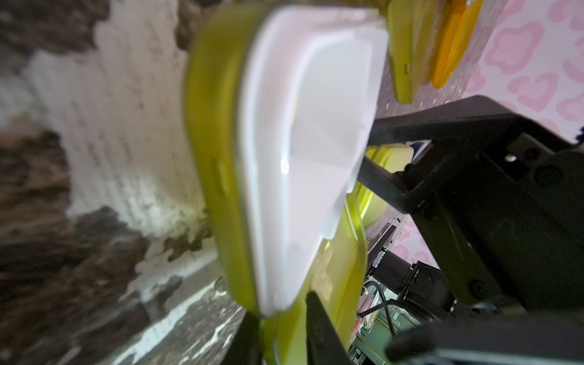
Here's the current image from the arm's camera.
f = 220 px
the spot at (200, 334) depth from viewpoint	10.5 cm
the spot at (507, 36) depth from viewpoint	47.8 cm
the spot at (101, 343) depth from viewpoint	6.6 cm
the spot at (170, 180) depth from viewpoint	6.1 cm
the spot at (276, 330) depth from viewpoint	7.7 cm
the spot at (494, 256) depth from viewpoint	10.3 cm
